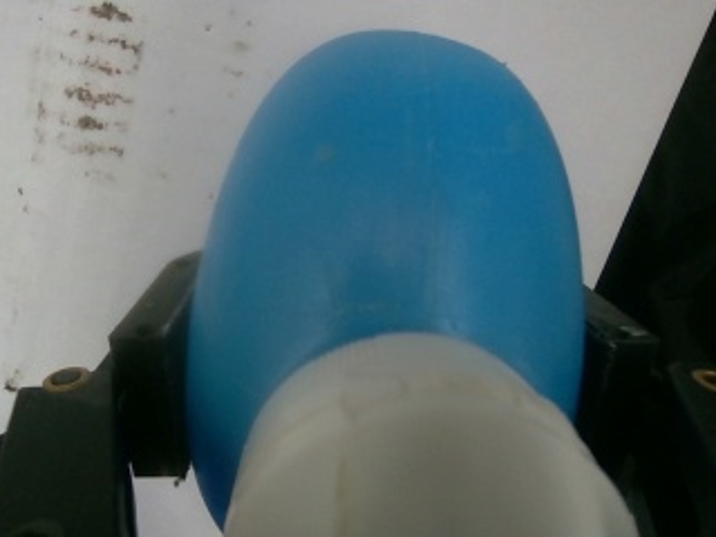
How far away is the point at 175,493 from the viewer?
9.65 inches

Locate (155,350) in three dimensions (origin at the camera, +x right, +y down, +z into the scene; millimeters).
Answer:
(-31, 13, 72)

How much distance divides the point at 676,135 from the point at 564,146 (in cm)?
20.0

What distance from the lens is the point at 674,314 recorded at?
367 mm

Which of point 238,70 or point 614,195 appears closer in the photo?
point 238,70

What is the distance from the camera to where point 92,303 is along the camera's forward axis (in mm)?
217

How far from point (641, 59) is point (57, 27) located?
0.24 metres

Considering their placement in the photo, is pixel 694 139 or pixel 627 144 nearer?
pixel 627 144

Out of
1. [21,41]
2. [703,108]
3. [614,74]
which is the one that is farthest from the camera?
[703,108]

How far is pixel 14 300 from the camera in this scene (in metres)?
0.21

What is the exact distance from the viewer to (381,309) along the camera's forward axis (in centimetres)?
6.8

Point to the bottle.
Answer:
(397, 224)

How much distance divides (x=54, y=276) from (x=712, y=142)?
0.42 meters

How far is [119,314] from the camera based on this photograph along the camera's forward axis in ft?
0.72

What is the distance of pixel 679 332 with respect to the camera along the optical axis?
366 millimetres

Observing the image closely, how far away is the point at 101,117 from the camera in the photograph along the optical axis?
197 mm

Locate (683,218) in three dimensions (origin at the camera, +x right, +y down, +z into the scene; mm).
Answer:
(232, -36, 370)

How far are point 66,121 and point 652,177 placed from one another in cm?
37.6
